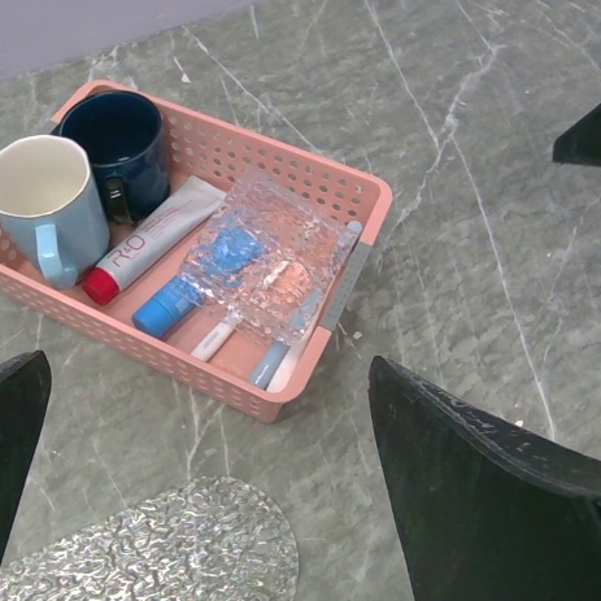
To reach the light blue mug near [42, 197], the basket near [217, 149] would have to move horizontally in the image, toward the left.
Carrying the dark blue mug near [114, 122] to the basket near [217, 149] means a horizontal move to the right in the frame.
The horizontal direction the white toothpaste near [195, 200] must move in the image to reach the light blue mug near [42, 197] is left.
